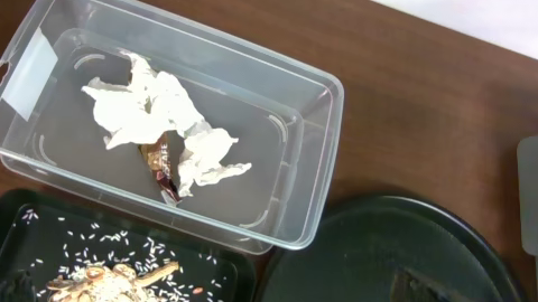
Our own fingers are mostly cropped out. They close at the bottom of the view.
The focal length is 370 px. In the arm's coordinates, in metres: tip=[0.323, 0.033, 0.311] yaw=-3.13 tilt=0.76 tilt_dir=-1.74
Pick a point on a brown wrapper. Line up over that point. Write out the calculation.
Brown wrapper: pixel (154, 151)
Going straight down, the gripper lands at: (164, 270)
Gap right in the image ≈ -0.019 m
Gap up in the image ≈ 0.125 m
Image right, in the arm's axes = (cos(yaw), sin(yaw)) = (cos(-3.13), sin(-3.13)) = (-1.000, -0.012)
Image up, in the arm's axes = (-sin(yaw), cos(yaw)) = (0.012, -1.000)
Move = gap right * image right + gap up * image up = -0.019 * (-1.000, -0.012) + 0.125 * (0.012, -1.000) = (0.021, -0.125) m
Target = tip + move = (0.323, 0.033) + (0.021, -0.125) = (0.344, -0.092) m
Distance to move = sqrt(0.021^2 + (-0.125)^2) = 0.127 m
Lined up before the move (within 0.02 m)? 0.127 >= 0.02, so no
